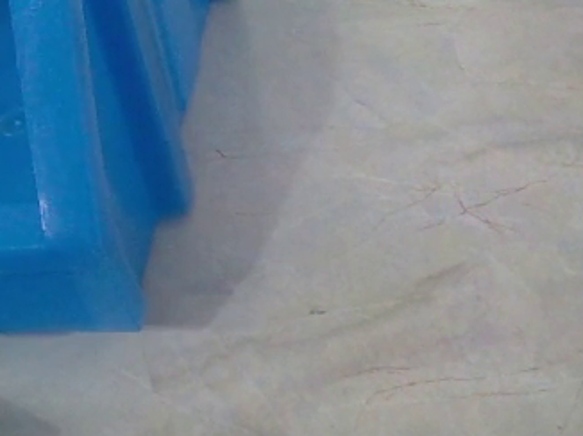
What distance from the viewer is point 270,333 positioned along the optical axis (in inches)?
7.69

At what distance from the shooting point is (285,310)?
0.201 m

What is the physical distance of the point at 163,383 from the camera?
18.7 centimetres

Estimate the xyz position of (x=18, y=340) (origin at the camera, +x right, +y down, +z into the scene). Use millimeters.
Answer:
(-80, 36, 202)

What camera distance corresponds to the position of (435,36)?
289 millimetres

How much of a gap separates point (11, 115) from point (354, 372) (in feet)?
0.580

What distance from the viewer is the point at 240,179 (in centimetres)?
24.1

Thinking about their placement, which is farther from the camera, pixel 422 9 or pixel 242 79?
pixel 422 9

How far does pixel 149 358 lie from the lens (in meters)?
0.193

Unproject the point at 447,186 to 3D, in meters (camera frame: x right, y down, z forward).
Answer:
(0.050, -0.010, 0.229)

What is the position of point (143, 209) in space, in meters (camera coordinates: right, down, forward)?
(-0.044, -0.002, 0.213)

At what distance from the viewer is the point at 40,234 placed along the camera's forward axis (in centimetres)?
15.2

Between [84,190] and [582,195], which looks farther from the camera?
[582,195]

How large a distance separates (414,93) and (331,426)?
138 millimetres

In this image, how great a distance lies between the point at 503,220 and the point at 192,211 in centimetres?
9.9

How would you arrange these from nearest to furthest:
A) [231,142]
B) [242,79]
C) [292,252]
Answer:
[292,252]
[231,142]
[242,79]

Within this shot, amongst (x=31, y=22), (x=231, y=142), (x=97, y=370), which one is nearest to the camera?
(x=31, y=22)

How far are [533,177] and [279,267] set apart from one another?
0.087m

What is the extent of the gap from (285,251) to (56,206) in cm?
8.4

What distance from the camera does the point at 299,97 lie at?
269mm

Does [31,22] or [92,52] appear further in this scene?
[92,52]

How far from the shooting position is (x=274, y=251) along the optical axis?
0.712 ft

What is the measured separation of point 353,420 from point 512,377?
0.043 meters
